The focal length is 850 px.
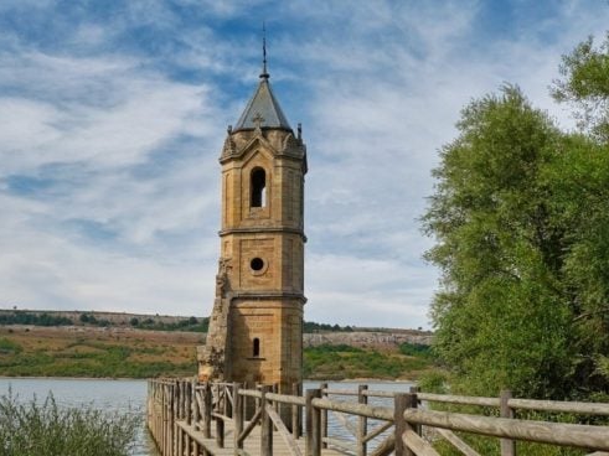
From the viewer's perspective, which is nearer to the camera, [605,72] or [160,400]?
[605,72]

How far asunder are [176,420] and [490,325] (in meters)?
8.66

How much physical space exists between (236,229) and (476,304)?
517 inches

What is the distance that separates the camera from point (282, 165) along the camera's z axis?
32506 mm

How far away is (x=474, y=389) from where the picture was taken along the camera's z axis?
20279mm

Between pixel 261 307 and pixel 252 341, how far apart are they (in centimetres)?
128

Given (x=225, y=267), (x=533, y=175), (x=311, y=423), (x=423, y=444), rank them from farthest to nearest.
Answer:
(x=225, y=267) > (x=533, y=175) > (x=311, y=423) > (x=423, y=444)

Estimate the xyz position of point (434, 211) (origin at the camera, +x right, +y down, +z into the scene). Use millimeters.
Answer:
(4095, -527, 26659)

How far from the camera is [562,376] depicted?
20156 millimetres

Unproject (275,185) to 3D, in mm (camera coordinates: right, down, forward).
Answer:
(-1079, -1622, 32391)

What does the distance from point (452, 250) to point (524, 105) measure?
4.76 meters

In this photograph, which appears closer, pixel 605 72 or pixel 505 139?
pixel 605 72

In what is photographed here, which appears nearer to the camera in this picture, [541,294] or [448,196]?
[541,294]

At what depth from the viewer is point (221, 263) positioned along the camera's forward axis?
32795mm

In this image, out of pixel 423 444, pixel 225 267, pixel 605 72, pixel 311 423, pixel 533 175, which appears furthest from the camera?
pixel 225 267

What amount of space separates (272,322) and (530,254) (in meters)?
13.3

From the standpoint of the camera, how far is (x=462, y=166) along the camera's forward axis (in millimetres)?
24869

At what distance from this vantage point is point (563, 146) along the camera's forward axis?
21698 millimetres

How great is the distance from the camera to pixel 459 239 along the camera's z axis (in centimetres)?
2358

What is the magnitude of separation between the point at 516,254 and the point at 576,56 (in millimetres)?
4993

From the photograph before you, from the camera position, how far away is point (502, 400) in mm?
9908

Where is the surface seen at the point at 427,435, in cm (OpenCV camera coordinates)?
(250, 422, 1724)

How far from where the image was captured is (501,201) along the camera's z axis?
74.3 feet
